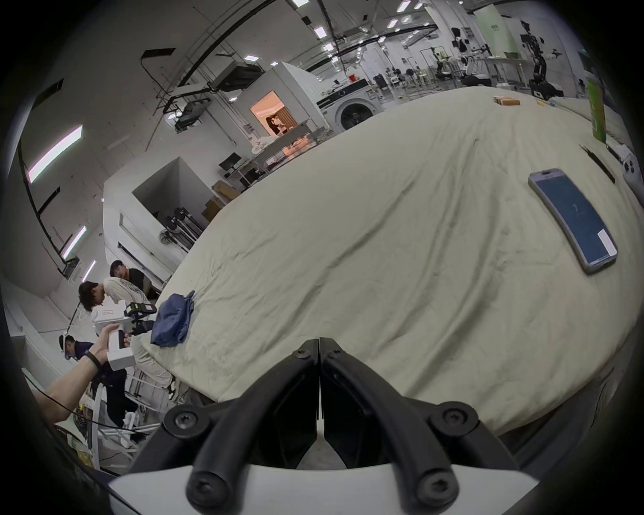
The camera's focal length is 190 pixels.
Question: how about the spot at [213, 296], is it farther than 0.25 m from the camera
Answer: Yes.

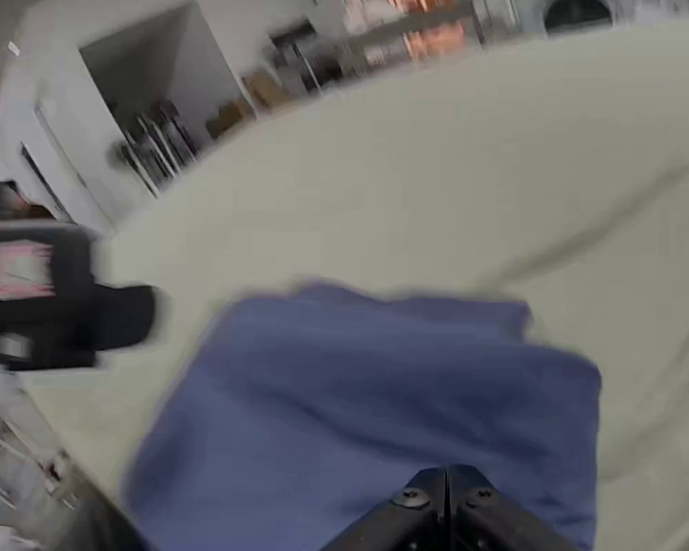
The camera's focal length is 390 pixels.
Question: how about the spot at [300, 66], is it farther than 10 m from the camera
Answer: No.

